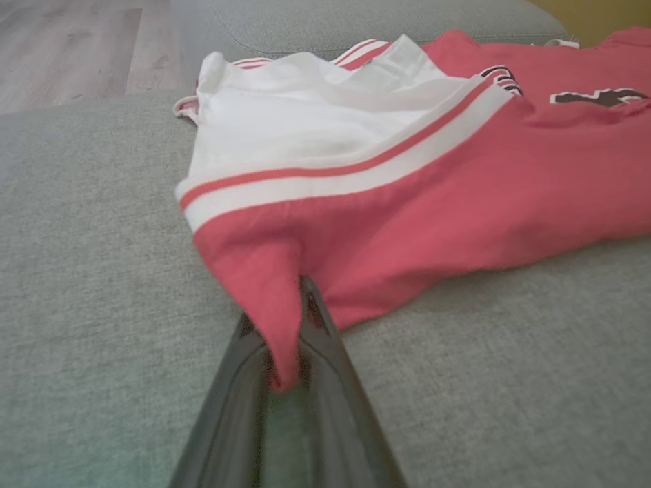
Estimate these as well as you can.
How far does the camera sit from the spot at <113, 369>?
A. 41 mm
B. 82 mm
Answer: B. 82 mm
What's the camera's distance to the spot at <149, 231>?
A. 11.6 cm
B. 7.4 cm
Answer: A. 11.6 cm
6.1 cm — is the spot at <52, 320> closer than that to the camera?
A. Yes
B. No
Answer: B. No
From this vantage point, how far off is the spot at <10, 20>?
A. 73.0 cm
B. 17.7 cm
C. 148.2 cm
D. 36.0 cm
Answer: C. 148.2 cm
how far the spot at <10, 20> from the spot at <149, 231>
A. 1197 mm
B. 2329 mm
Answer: B. 2329 mm
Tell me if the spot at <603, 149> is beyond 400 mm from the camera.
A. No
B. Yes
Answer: A. No
